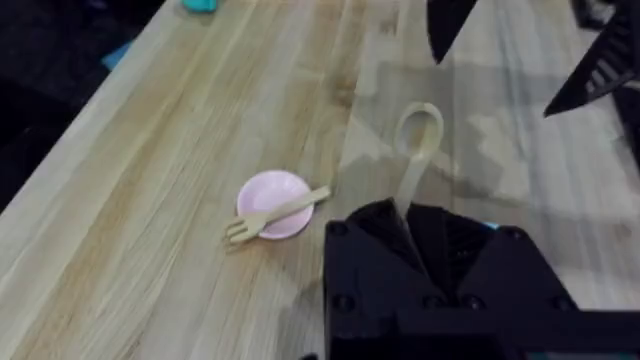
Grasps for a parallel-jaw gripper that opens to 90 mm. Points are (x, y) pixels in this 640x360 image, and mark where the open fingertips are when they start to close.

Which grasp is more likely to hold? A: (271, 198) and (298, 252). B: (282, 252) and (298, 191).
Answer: A

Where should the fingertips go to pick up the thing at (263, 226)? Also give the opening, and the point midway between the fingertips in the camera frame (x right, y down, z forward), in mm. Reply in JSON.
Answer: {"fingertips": [[274, 203], [293, 247]], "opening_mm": 53, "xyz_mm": [-34, 42, 373]}

